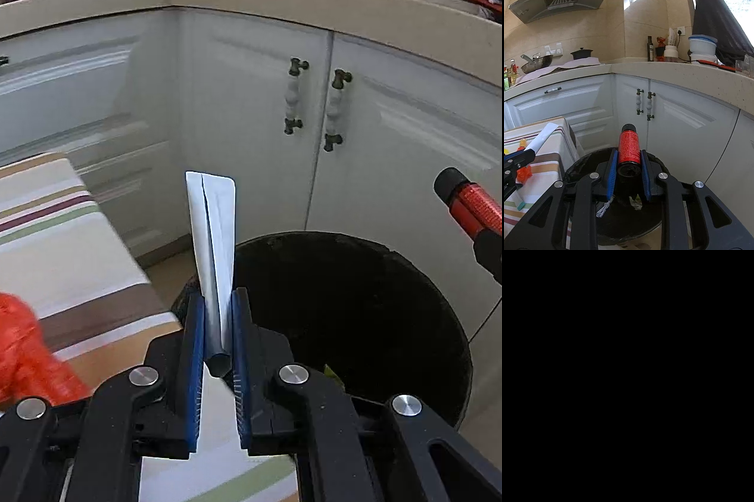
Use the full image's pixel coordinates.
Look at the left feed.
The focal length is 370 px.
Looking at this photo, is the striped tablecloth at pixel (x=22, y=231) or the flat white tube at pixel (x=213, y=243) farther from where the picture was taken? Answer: The striped tablecloth
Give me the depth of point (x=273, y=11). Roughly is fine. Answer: 17 inches
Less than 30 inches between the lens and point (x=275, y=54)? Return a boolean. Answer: True
